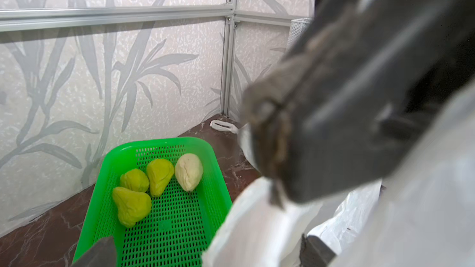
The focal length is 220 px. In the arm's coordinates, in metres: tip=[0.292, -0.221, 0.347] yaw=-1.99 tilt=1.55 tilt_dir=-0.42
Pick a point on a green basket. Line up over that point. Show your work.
Green basket: pixel (168, 254)
Where the gripper would land: below the image
Gap right in the image ≈ -0.073 m
Gap up in the image ≈ 0.207 m
Image right, in the arm's axes = (cos(yaw), sin(yaw)) = (cos(-1.99), sin(-1.99)) = (-0.407, -0.913)
Image up, in the arm's axes = (-sin(yaw), cos(yaw)) = (0.913, -0.407)
Move = gap right × image right + gap up × image up = -0.073 × (-0.407, -0.913) + 0.207 × (0.913, -0.407) = (0.219, -0.018) m
Target = tip + move = (0.292, -0.221) + (0.219, -0.018) = (0.511, -0.239) m
Distance to move = √(0.219² + (-0.018)²) = 0.220 m
Lined up before moving (within 0.02 m)? 0.220 ≥ 0.02, so no
